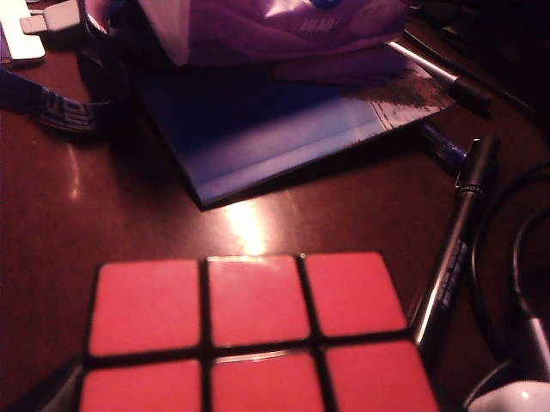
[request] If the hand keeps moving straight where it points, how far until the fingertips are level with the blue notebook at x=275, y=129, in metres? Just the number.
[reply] 0.116
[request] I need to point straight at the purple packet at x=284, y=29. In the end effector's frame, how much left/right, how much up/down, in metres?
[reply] right 0.008, up 0.056
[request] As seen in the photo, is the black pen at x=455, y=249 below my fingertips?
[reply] no
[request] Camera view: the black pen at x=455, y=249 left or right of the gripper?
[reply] right
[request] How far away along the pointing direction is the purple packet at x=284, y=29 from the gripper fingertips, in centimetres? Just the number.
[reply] 13.6
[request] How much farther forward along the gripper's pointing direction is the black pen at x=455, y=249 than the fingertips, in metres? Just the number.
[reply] 0.068
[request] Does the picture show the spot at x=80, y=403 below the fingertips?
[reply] yes
